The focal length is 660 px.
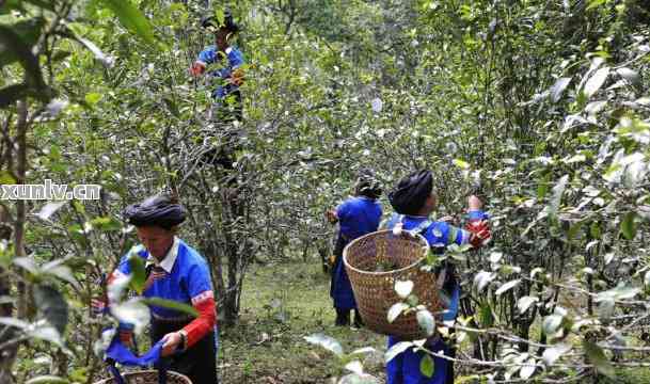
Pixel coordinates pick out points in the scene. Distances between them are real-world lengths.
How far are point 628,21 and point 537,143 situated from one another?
0.91 m

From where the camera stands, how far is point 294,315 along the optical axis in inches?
279

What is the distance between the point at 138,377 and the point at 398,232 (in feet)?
4.58

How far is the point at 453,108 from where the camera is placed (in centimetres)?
438

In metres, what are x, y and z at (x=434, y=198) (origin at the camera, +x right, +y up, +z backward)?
(0.59, -0.04, -3.59)

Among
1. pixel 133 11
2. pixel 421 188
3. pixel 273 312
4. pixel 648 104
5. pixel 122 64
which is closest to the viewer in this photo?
pixel 133 11

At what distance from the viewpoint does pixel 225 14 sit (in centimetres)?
531

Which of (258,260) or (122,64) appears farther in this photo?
(258,260)

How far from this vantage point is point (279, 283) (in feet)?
27.3

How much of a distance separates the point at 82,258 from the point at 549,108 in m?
3.12

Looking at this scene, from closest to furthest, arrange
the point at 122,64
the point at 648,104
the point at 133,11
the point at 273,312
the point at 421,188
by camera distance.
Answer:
1. the point at 133,11
2. the point at 648,104
3. the point at 421,188
4. the point at 122,64
5. the point at 273,312

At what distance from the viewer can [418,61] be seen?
18.5 ft

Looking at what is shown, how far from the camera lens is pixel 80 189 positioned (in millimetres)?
2445

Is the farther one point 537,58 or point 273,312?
point 273,312

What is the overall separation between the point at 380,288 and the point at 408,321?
0.20 m

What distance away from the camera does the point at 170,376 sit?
9.28 feet

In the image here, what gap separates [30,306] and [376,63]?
1001cm

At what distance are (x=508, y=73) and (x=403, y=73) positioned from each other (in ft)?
8.99

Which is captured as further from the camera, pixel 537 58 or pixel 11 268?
pixel 537 58

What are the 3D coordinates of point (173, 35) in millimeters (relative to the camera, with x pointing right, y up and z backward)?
(-1095, 1129, -4801)

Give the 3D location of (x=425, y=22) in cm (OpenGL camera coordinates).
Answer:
(68, 115, -451)

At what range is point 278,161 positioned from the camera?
5.05 metres

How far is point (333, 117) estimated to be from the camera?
203 inches
